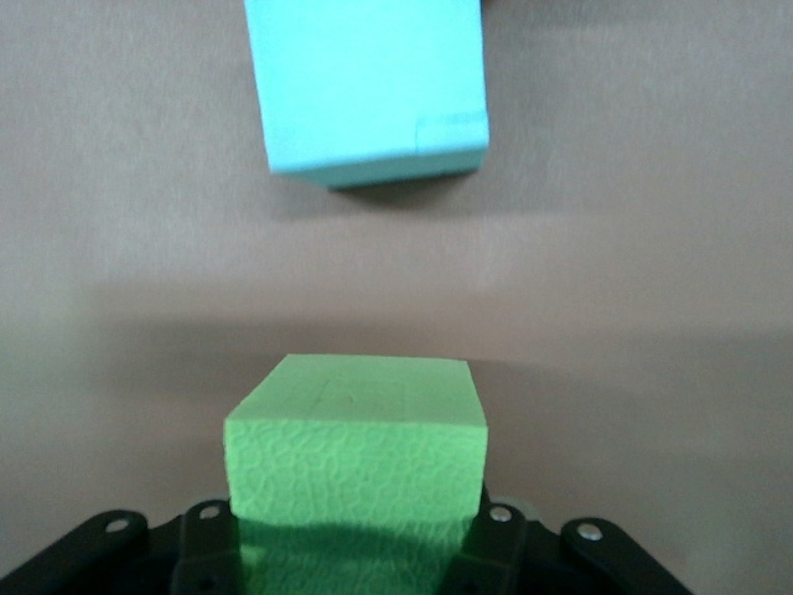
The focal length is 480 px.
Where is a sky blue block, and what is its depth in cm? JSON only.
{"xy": [369, 86], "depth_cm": 12.2}
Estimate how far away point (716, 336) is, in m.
0.184
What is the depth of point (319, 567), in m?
0.108
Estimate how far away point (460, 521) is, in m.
0.106
